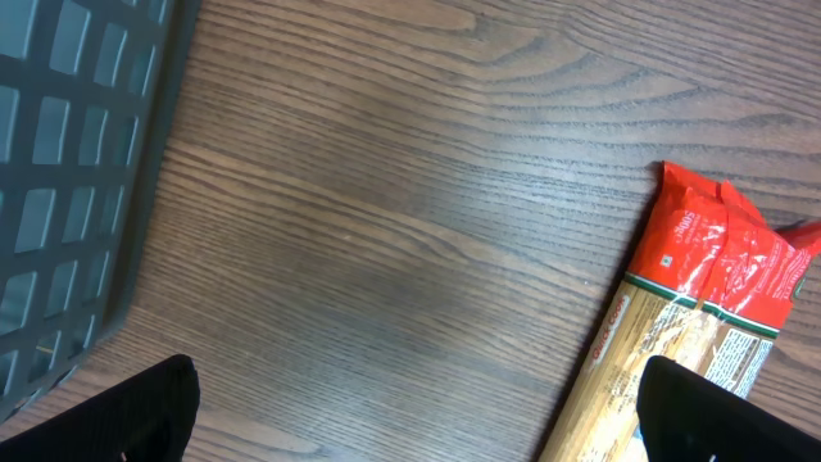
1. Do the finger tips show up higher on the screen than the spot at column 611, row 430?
yes
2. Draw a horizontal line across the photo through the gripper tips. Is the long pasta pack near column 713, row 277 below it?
no
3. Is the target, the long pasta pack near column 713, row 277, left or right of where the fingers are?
right
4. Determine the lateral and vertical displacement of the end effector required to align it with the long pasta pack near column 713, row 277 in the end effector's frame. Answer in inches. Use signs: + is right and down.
6.3, 1.8
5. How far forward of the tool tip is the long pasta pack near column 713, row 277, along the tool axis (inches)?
4.5
